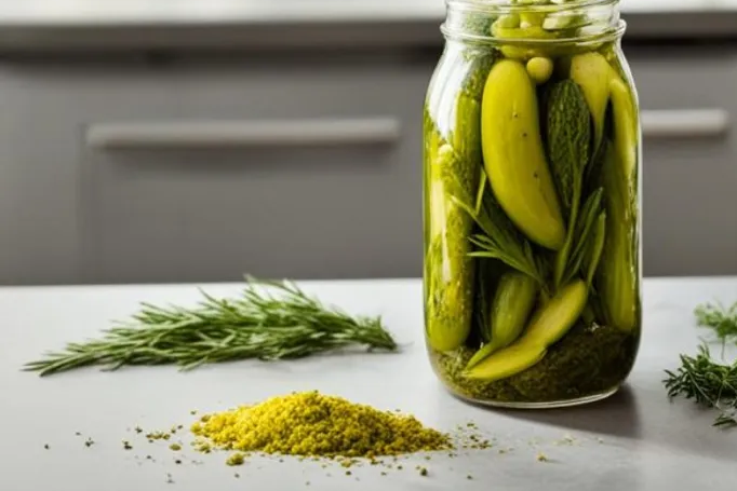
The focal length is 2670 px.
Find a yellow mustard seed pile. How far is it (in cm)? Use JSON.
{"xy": [319, 427], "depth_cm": 102.3}
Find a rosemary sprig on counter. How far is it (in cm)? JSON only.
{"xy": [223, 332], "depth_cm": 114.0}
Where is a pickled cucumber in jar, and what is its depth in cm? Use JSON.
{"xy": [533, 196], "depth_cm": 102.6}
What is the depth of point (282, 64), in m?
1.920
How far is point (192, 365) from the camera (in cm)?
111.2
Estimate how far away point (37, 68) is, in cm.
190.2
